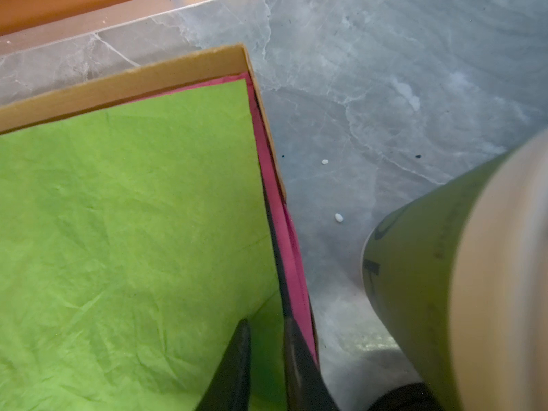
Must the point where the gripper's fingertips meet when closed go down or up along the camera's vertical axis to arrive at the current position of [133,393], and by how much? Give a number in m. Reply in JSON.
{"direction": "down", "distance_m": 0.021}

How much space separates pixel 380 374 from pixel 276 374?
0.244 feet

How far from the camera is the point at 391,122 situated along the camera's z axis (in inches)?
5.77

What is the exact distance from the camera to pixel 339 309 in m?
0.13

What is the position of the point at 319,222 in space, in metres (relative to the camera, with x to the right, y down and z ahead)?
(0.027, 0.009, 0.141)

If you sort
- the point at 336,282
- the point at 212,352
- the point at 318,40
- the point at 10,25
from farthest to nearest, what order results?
the point at 10,25 → the point at 318,40 → the point at 336,282 → the point at 212,352

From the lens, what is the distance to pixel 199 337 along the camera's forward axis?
93mm

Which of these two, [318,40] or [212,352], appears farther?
[318,40]

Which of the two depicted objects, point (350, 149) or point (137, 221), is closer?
point (137, 221)

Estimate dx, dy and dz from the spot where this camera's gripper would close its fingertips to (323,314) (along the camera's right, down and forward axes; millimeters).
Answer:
(31, 10, 38)

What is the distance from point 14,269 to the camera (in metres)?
0.10

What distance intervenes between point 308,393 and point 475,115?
169 mm

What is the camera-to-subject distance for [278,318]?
90mm

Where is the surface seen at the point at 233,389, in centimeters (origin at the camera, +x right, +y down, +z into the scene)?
(-1.1, 4.7, 6.4)

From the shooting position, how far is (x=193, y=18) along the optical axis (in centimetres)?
17.0

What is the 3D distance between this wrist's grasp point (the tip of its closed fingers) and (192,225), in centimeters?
5.3

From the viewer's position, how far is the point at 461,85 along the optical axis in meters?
0.15

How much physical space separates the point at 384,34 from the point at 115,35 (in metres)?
0.20

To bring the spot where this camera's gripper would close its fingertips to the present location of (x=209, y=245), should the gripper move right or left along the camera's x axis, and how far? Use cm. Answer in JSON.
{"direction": "left", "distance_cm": 2.5}

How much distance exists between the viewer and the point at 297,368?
0.07 meters

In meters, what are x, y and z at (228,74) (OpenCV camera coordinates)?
(-0.022, -0.058, 0.108)

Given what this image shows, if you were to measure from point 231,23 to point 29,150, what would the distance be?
0.474 ft

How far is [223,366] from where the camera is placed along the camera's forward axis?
0.236ft

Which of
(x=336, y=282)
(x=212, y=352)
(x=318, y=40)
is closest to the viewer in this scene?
(x=212, y=352)

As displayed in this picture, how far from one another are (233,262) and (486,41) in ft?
0.65

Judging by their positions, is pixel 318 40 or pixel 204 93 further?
pixel 318 40

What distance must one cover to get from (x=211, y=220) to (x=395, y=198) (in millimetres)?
108
